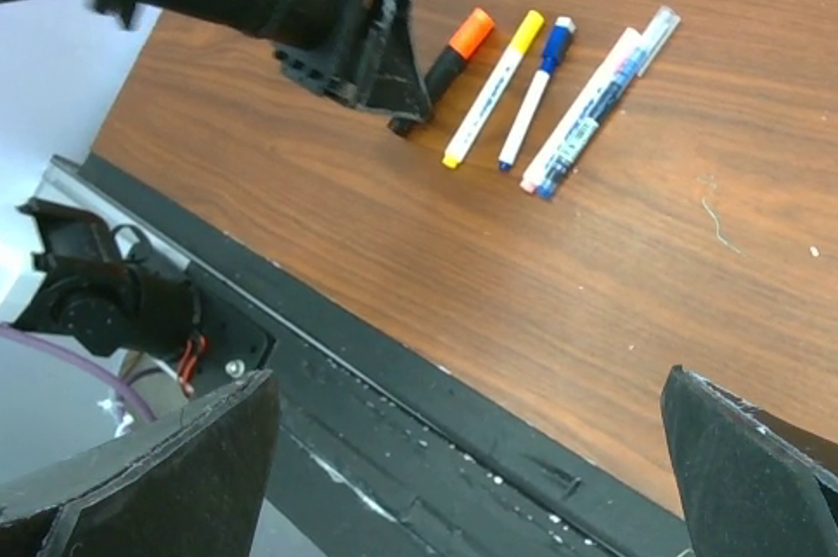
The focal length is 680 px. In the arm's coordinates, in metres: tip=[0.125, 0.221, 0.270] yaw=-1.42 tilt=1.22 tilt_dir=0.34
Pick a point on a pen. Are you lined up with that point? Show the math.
Pen: pixel (532, 25)
Spot straight below the gripper: (687, 460)
Error right in the picture ≈ -0.076 m
Error up in the picture ≈ 0.296 m
Picture right, in the arm's axes = (cos(yaw), sin(yaw)) = (cos(-1.42), sin(-1.42)) = (0.150, -0.989)
Picture up, in the arm's axes = (-sin(yaw), cos(yaw)) = (0.989, 0.150)
Move = error right · picture right + error up · picture up = -0.076 · (0.150, -0.989) + 0.296 · (0.989, 0.150) = (0.281, 0.120) m
New position = tip + move = (0.125, 0.221) + (0.281, 0.120) = (0.406, 0.341) m
Distance to move = √(0.281² + 0.120²) = 0.306 m
Lined up (within 0.02 m)? 0.306 ≥ 0.02, so no
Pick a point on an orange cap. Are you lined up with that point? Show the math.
Orange cap: pixel (478, 26)
Spot straight below the gripper: (687, 460)
Error right in the picture ≈ -0.114 m
Error up in the picture ≈ 0.302 m
Picture right, in the arm's axes = (cos(yaw), sin(yaw)) = (cos(-1.42), sin(-1.42)) = (0.150, -0.989)
Picture up, in the arm's axes = (-sin(yaw), cos(yaw)) = (0.989, 0.150)
Move = error right · picture right + error up · picture up = -0.114 · (0.150, -0.989) + 0.302 · (0.989, 0.150) = (0.282, 0.158) m
New position = tip + move = (0.125, 0.221) + (0.282, 0.158) = (0.407, 0.379) m
Distance to move = √(0.282² + 0.158²) = 0.323 m
Lined up (within 0.02 m)? 0.323 ≥ 0.02, so no
